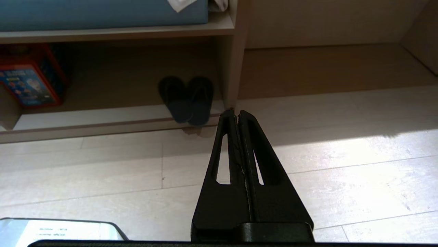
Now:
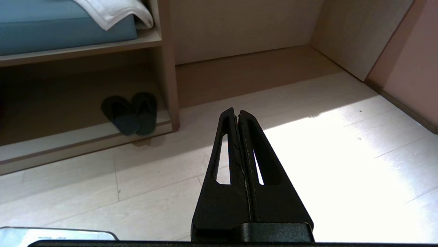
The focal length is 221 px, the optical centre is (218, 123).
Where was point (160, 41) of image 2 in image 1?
[232, 29]
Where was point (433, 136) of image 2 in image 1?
out of view
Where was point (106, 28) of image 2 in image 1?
[177, 10]
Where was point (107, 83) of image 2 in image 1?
[167, 61]
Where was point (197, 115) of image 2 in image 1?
[253, 111]
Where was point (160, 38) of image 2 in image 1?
[233, 26]
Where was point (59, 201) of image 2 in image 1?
[108, 175]
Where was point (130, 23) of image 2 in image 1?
[203, 6]
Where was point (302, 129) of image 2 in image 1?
[372, 149]
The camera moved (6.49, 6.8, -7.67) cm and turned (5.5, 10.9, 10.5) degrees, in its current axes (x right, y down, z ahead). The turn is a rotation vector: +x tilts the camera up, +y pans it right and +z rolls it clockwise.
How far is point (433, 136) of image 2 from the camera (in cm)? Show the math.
Same point in image 1: out of view, so can't triangulate
Estimated depth ≈ 108.3 cm
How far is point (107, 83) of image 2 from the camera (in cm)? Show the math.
Same point in image 1: (167, 61)
Lens distortion: small
Corrected for the turn = (167, 61) rotated by (-5.5, -10.9, -10.5) degrees = (113, 95)
Parallax in y = 95 - 83 = 12 px
Pixels from centre = 95 - 123 = -28 px
Depth = (focal length * move down - pixels from centre * move ahead) / parallax = (221 * 6.8 - (-28) * (-7.67)) / 12 = (1502.8 - 214.76) / 12 = 1288.04 / 12 = 107.3 cm
